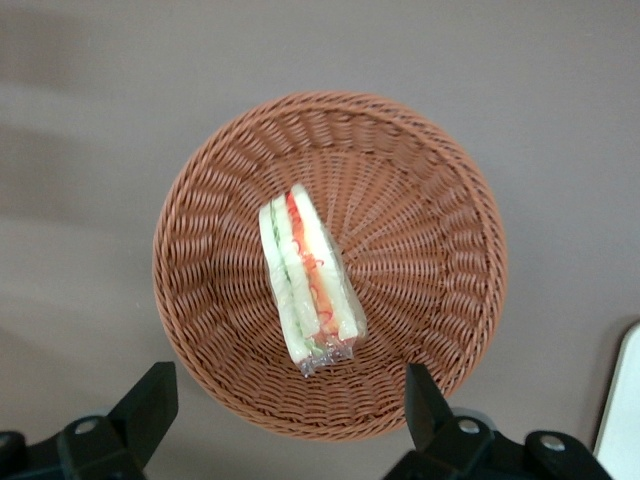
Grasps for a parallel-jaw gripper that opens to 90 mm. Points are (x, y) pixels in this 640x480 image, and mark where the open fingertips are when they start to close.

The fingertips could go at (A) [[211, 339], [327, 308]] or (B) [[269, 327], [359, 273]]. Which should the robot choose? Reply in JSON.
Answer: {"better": "B", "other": "finger_hits_object"}

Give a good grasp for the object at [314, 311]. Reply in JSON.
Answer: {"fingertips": [[260, 295], [354, 264]]}

